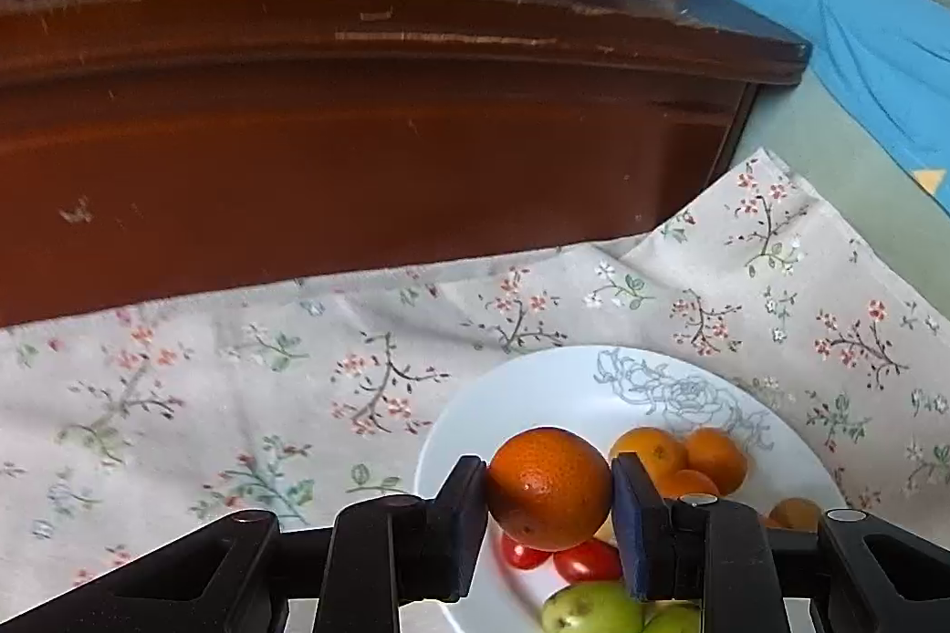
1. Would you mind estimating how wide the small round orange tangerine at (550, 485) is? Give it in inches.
1.1in.
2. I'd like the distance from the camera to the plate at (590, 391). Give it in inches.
13.1in.
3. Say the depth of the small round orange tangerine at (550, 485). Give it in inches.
5.5in.
